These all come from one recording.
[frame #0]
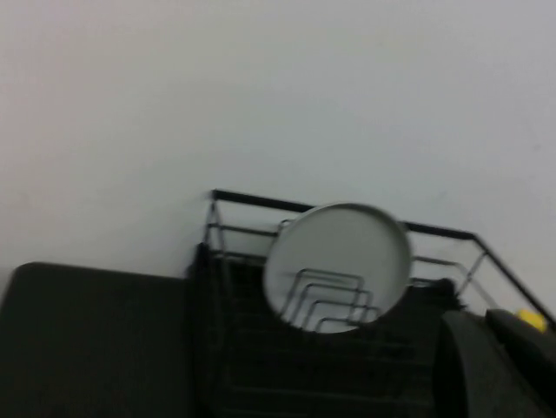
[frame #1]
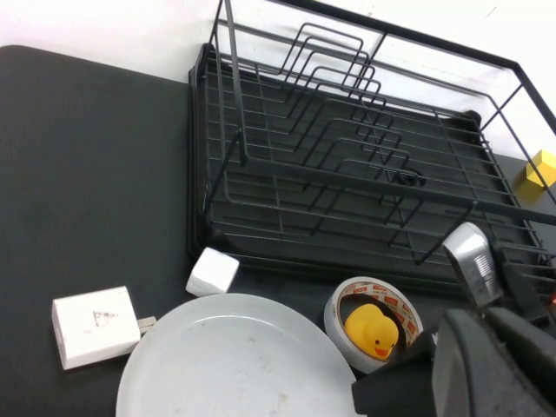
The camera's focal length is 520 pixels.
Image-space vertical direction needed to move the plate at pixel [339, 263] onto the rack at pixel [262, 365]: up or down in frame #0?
down

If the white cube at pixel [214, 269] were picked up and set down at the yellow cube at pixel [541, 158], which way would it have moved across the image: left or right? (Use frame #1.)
right

